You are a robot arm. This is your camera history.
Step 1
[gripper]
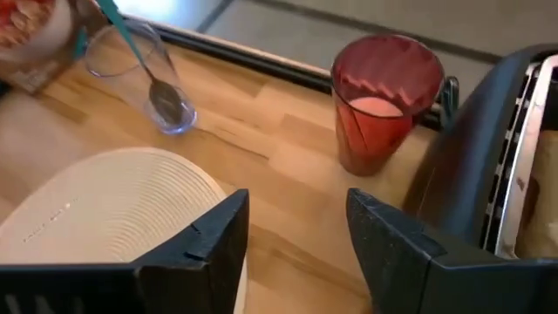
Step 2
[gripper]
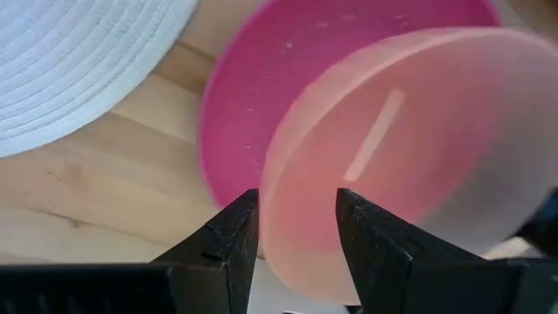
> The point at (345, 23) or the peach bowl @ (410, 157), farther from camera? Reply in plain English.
It's the peach bowl @ (410, 157).
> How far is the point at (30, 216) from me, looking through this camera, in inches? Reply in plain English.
Estimated at 7.6 inches.
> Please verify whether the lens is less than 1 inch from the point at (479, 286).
No.
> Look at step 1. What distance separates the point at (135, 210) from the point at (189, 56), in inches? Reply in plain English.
It's about 11.3 inches.
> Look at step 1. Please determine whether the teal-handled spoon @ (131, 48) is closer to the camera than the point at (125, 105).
Yes.
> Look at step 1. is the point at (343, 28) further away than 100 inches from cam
No.
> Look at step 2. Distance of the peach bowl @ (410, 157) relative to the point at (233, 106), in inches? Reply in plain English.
Straight line: 4.9 inches.
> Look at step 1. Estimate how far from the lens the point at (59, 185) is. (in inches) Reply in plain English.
Roughly 16.8 inches from the viewpoint.
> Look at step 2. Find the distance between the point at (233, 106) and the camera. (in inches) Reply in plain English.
The point at (233, 106) sits about 6.8 inches away.
